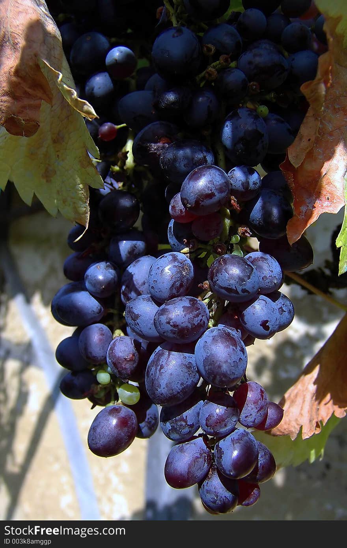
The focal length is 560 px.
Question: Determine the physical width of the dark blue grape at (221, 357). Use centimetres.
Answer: 1.8 cm.

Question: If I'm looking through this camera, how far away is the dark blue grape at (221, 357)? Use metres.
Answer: 0.198 m.

